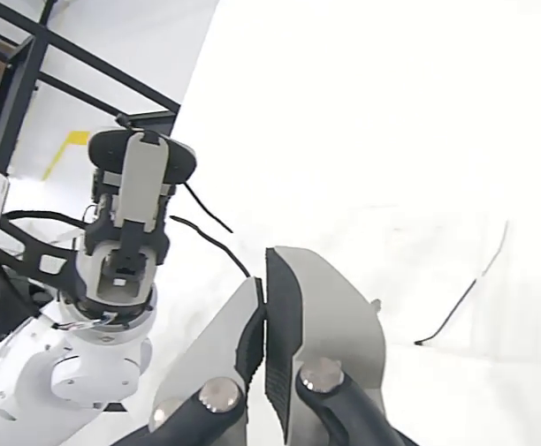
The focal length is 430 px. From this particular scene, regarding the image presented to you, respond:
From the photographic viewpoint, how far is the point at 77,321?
0.332 m

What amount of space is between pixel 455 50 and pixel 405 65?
4.4cm

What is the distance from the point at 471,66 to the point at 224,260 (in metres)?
0.295

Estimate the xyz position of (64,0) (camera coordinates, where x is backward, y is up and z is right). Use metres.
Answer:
(-4.044, 2.072, -1.948)

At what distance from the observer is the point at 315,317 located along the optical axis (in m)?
0.091

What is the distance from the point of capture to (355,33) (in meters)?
0.417

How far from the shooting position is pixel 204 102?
0.599 m

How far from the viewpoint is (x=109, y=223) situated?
0.245 m

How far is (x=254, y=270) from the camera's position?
422mm

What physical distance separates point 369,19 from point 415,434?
0.361 metres

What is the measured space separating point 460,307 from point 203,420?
0.232 metres

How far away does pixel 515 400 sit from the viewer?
9.01 inches

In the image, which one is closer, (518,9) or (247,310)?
(247,310)

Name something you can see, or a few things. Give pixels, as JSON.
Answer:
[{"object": "short black strand", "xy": [211, 208]}]

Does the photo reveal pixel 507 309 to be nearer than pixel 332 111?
Yes

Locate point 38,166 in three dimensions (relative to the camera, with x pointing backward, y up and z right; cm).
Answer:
(-318.2, 39.8, -173.2)

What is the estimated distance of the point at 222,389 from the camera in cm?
8.5
